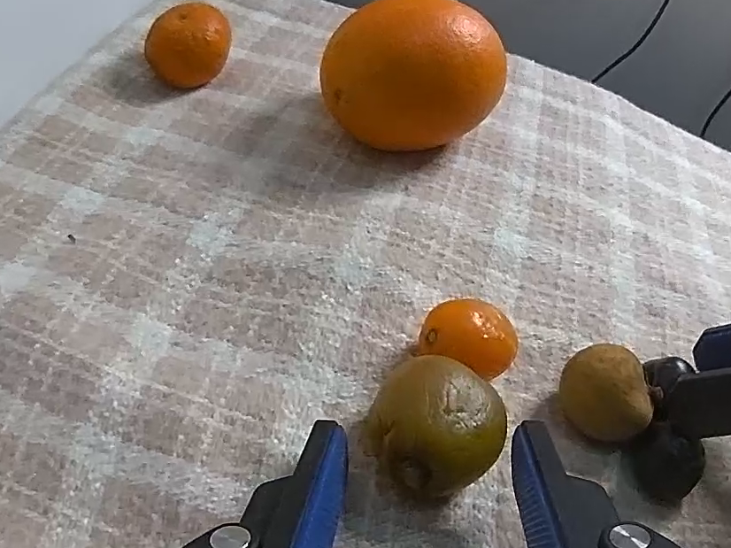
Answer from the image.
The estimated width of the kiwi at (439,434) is 3.2 cm.
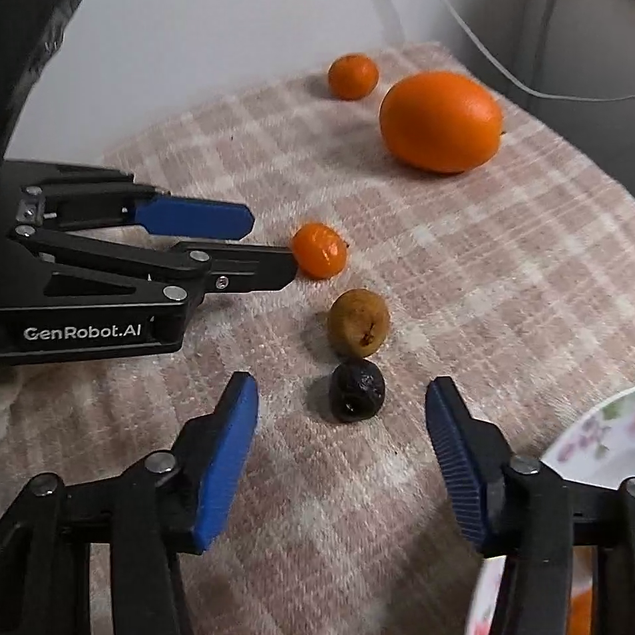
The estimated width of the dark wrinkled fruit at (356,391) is 2.2 cm.
